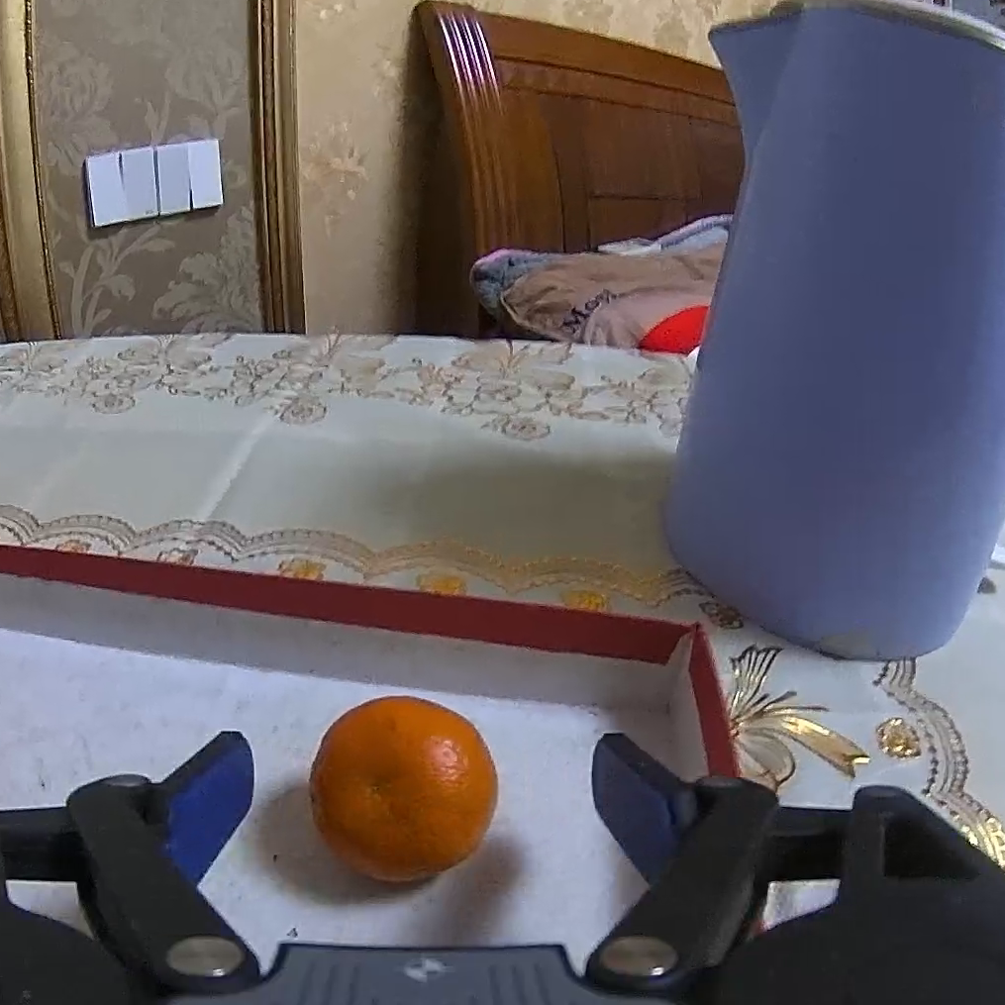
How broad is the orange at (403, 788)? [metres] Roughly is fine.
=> Maybe 0.04 metres.
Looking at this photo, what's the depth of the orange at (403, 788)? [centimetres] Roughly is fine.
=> Looks like 16 centimetres.
